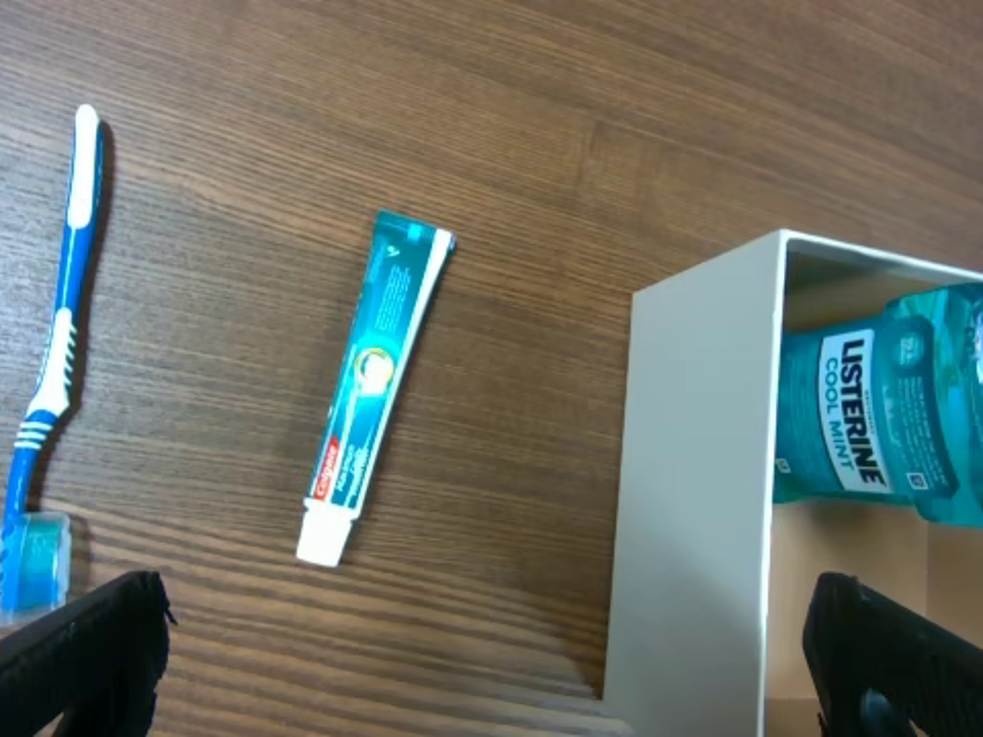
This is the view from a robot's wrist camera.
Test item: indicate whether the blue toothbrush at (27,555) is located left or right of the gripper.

It's left for the blue toothbrush at (27,555).

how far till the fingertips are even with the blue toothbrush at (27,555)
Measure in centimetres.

10.0 cm from the fingertips.

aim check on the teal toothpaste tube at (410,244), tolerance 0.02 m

No.

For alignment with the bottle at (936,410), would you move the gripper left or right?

The answer is right.

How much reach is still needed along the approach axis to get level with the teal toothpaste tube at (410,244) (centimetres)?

Roughly 20.1 cm ahead of the tips.

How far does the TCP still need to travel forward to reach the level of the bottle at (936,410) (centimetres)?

Close to 10.3 cm.

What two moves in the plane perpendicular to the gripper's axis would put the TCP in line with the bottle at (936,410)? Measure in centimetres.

It's 13.5 cm right and 2.6 cm down.

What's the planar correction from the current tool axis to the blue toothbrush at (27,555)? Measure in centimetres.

You'd move 15.5 cm left and 8.1 cm down.

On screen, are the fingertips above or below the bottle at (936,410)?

The fingertips appear below the bottle at (936,410) in the shot.

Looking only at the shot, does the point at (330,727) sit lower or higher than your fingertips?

In the shot, the point at (330,727) appears lower than the fingertips.

